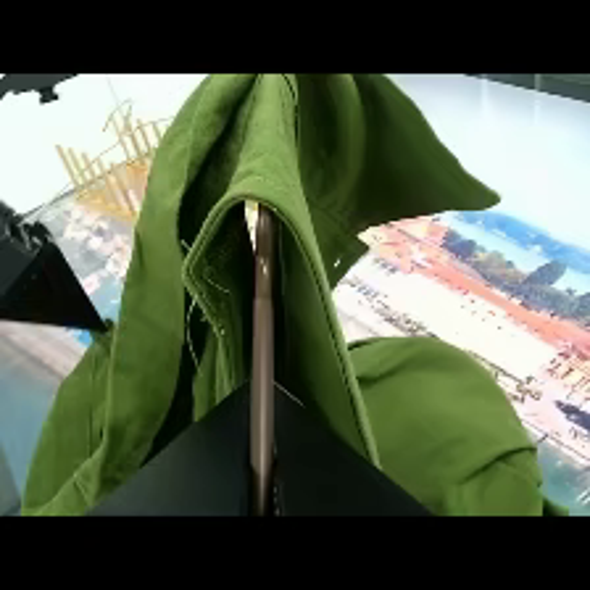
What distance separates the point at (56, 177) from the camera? Approximately 112.4 cm.
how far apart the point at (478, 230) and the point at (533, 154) Approximately 18.9 cm.
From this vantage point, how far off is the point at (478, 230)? Approximately 71.1 cm.
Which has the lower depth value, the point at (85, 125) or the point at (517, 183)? The point at (517, 183).
